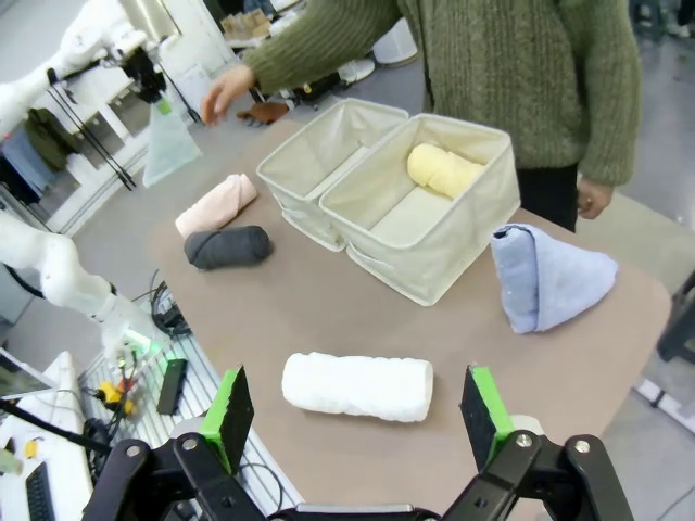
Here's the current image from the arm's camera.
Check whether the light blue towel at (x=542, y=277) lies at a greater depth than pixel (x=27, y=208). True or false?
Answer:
false
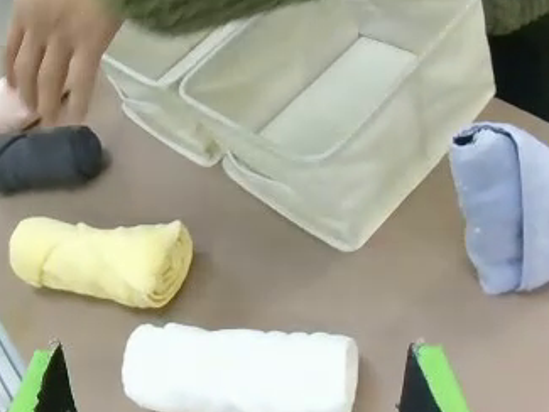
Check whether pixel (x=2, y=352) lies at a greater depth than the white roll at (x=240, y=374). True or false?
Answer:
true
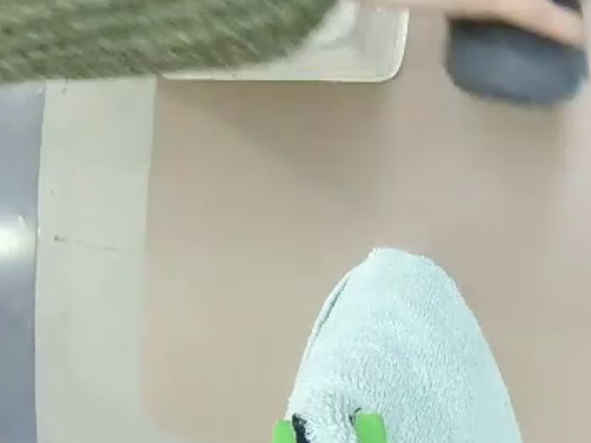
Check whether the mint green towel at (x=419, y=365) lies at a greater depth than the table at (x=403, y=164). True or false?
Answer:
false
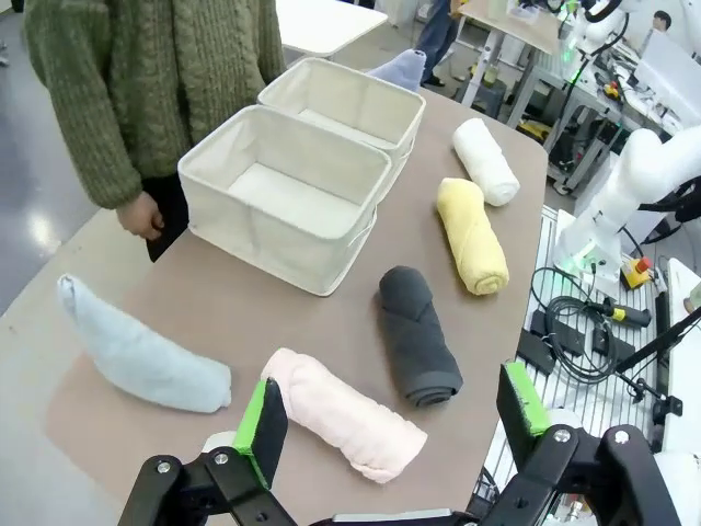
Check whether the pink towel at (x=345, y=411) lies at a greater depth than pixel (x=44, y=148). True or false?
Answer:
false
